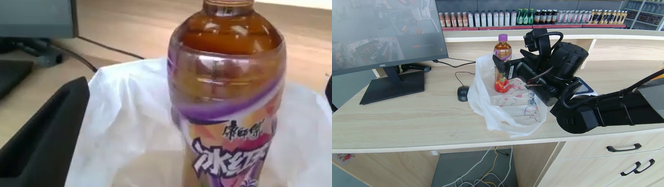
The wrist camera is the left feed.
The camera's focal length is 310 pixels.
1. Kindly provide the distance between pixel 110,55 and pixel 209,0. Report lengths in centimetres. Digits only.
39.9
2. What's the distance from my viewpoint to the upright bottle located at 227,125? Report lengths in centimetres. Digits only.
15.4
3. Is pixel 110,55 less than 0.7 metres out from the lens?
yes
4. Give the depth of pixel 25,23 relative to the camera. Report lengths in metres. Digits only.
0.390
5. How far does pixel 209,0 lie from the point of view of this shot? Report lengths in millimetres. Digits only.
154
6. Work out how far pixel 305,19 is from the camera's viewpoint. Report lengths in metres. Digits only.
0.370
